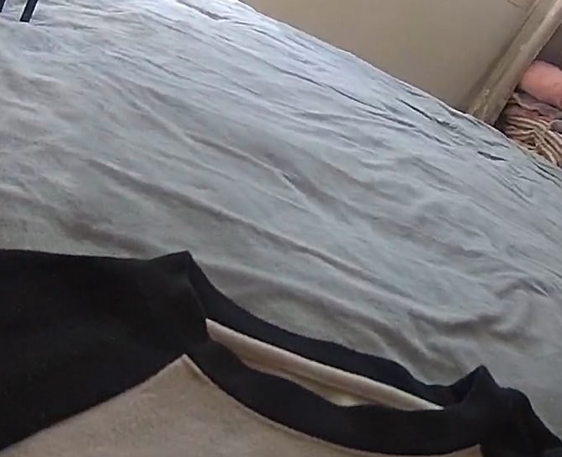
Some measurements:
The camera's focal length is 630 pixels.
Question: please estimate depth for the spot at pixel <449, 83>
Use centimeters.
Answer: Seen from the camera, the spot at pixel <449, 83> lies at a depth of 246.1 centimeters.

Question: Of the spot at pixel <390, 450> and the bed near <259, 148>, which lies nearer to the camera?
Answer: Of the bed near <259, 148> and the spot at pixel <390, 450>, the one nearer the lens is the spot at pixel <390, 450>.

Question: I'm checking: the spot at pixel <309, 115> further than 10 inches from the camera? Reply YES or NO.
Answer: YES.

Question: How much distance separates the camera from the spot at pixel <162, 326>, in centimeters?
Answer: Seen from the camera, the spot at pixel <162, 326> lies at a depth of 20.8 centimeters.

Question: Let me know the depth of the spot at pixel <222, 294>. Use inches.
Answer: Seen from the camera, the spot at pixel <222, 294> lies at a depth of 9.9 inches.

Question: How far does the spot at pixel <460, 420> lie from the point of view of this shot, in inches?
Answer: Relative to the camera, the spot at pixel <460, 420> sits at a depth of 9.3 inches.

